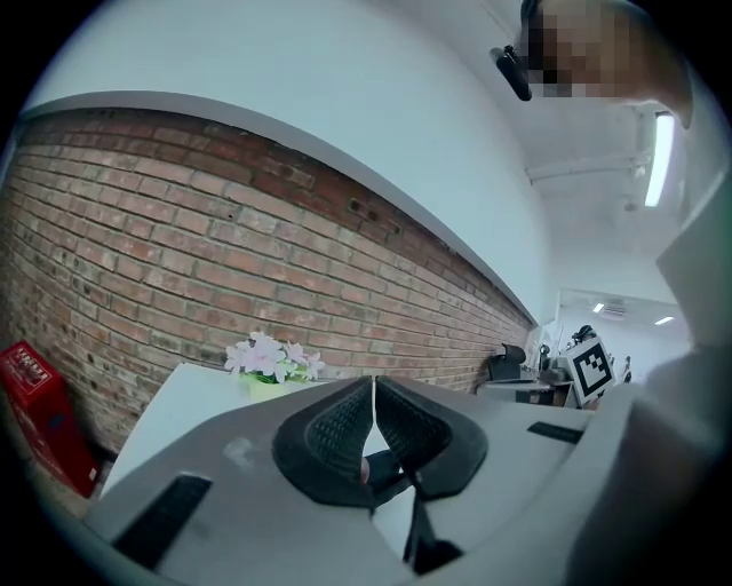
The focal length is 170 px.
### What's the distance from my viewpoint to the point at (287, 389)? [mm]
Close to 384 millimeters.

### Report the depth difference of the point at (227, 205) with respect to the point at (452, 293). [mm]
Looks like -515 millimeters.

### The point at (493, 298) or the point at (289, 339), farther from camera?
It would be the point at (493, 298).

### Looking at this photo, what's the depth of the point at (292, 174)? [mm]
It's roughly 443 millimeters from the lens.

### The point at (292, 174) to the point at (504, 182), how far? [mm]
That's roughly 1289 millimeters.

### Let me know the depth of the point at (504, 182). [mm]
I'd estimate 880 millimeters.

